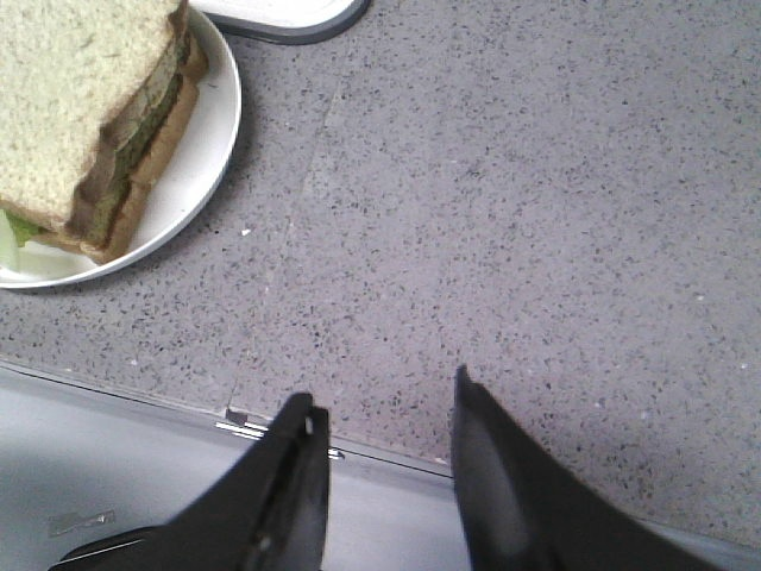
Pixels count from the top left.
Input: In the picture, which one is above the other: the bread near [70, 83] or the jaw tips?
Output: The bread near [70, 83].
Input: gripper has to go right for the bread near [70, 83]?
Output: Nope.
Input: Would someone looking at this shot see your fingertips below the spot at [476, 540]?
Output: Nope.
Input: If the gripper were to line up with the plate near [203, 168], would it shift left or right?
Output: Left.
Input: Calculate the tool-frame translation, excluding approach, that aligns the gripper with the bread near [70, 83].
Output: 0.147 meters left, 0.056 meters up.
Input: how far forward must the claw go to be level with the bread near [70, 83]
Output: 0.189 meters.
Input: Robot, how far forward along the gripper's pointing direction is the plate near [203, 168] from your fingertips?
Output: 0.192 meters.
